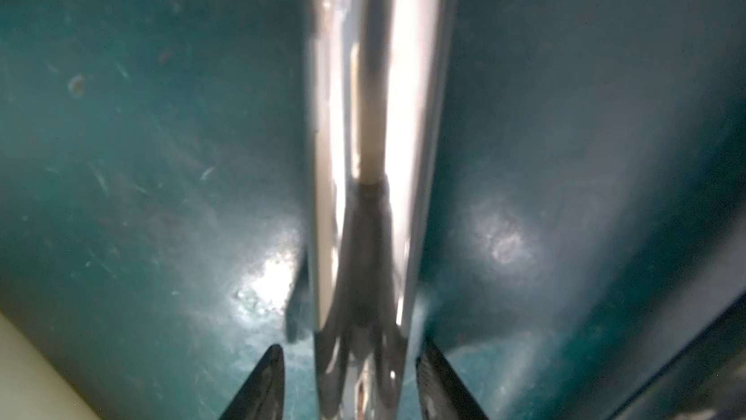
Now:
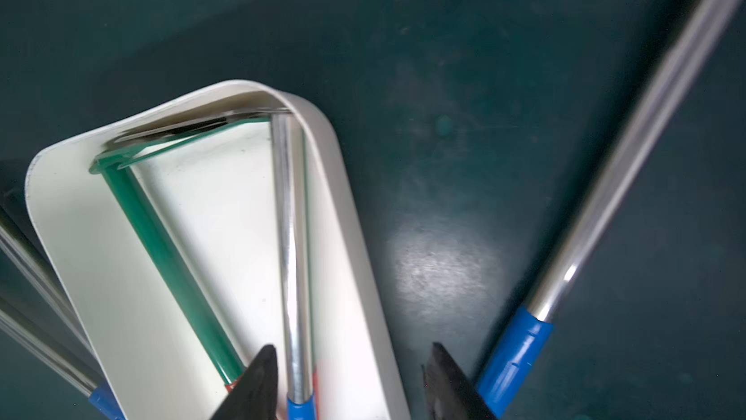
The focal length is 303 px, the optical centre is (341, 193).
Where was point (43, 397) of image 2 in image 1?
out of view
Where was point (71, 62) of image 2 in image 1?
out of view
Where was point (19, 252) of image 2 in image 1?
out of view
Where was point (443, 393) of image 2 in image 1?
on the gripper
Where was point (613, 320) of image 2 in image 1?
out of view
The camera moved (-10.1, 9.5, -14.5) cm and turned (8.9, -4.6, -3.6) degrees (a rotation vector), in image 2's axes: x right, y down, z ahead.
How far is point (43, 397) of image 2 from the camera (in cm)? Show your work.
In image 1: out of view, so can't triangulate
Depth ≈ 44.8 cm
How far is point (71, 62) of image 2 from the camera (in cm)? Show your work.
In image 1: out of view, so can't triangulate
Depth ≈ 29.8 cm
